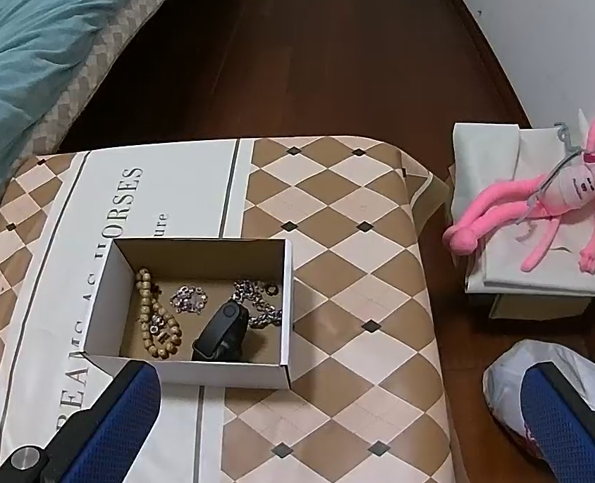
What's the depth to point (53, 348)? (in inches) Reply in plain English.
Approximately 15.6 inches.

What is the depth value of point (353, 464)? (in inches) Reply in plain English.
That's 12.9 inches.

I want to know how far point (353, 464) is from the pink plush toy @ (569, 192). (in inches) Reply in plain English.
It's about 26.3 inches.

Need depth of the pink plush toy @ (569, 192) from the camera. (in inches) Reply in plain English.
Somewhere near 27.9 inches.

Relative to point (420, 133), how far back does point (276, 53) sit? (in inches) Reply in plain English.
Point (276, 53) sits 10.2 inches further back.

